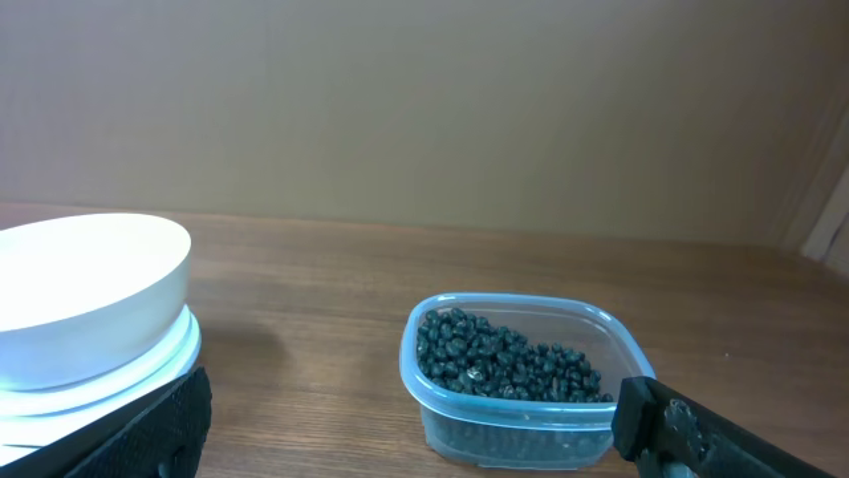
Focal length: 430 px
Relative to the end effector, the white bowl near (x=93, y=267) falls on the left.
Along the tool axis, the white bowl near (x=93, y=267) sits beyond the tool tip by twenty-five centimetres.
